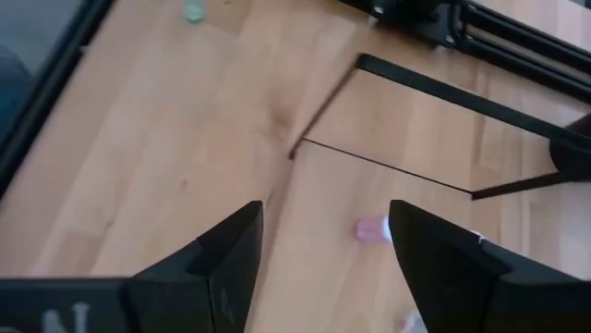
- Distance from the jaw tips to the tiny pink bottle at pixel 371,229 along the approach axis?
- 0.153m
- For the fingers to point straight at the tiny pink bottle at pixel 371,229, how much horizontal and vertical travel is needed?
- 0.064m to the right, then 0.103m down
